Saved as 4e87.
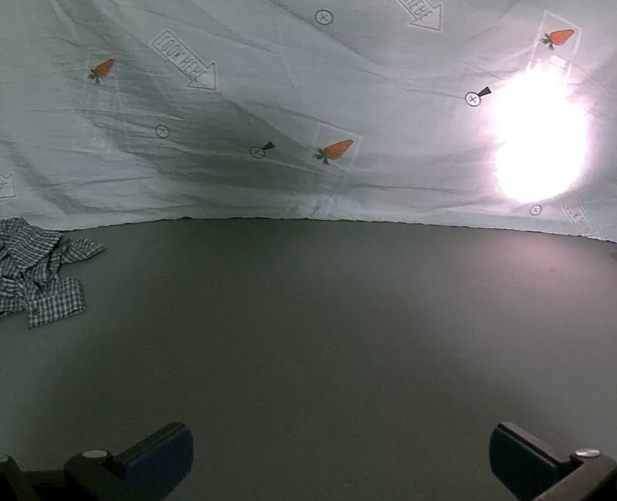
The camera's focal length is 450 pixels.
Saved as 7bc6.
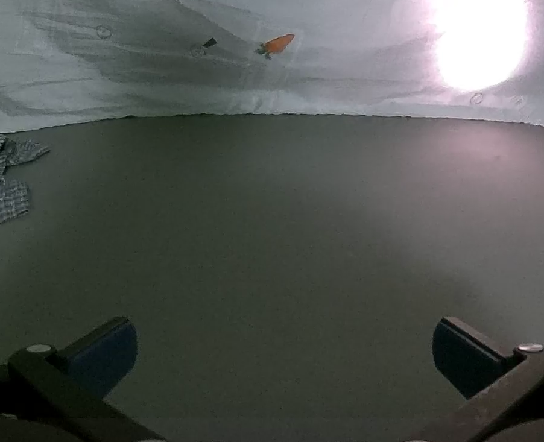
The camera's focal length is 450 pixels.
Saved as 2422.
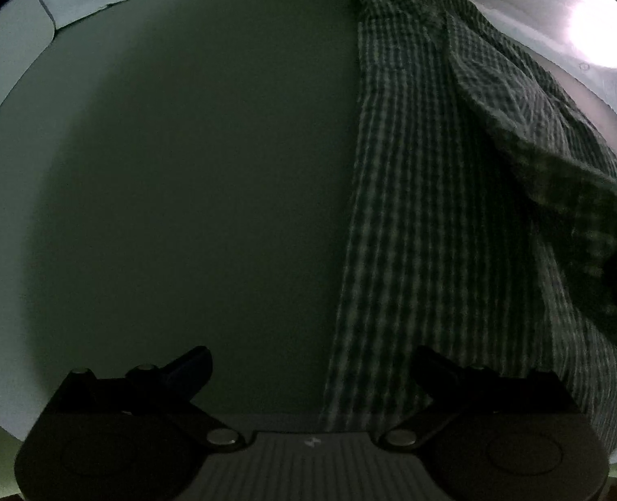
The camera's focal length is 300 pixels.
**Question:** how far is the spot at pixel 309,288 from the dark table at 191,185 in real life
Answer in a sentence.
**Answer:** The vector from the dark table at 191,185 to the spot at pixel 309,288 has a length of 106 mm.

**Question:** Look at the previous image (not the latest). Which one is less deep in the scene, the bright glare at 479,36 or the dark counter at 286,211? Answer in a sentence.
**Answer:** Measured from the camera, the closer of the bright glare at 479,36 and the dark counter at 286,211 is the dark counter.

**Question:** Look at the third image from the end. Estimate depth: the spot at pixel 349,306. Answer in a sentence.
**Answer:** The spot at pixel 349,306 has a depth from the camera of 640 mm.

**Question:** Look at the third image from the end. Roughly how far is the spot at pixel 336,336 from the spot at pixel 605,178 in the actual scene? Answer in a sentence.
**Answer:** Measured point to point, the spot at pixel 336,336 and the spot at pixel 605,178 are 705 mm apart.

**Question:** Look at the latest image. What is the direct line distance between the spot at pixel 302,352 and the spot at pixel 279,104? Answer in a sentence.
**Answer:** A straight line from the spot at pixel 302,352 to the spot at pixel 279,104 would be 185 mm long.

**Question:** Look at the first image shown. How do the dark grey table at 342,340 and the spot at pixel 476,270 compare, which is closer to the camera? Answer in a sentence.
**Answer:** Of the dark grey table at 342,340 and the spot at pixel 476,270, the shallower in depth is the dark grey table at 342,340.

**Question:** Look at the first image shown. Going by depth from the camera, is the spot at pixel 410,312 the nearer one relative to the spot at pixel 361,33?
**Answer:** yes

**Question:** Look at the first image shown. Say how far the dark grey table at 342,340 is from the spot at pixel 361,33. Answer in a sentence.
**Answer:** The estimated distance from the spot at pixel 361,33 to the dark grey table at 342,340 is 536 mm.

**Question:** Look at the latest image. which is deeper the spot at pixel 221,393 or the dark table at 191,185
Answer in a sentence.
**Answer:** Depth comparison of the spot at pixel 221,393 and the dark table at 191,185: the farther is the dark table at 191,185.

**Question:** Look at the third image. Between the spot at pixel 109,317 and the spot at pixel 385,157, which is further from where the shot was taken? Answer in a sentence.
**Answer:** Of the spot at pixel 385,157 and the spot at pixel 109,317, the one sitting further away is the spot at pixel 385,157.

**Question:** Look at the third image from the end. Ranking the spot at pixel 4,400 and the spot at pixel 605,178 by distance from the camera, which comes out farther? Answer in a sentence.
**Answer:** Of the spot at pixel 4,400 and the spot at pixel 605,178, the camera is farther from the spot at pixel 605,178.

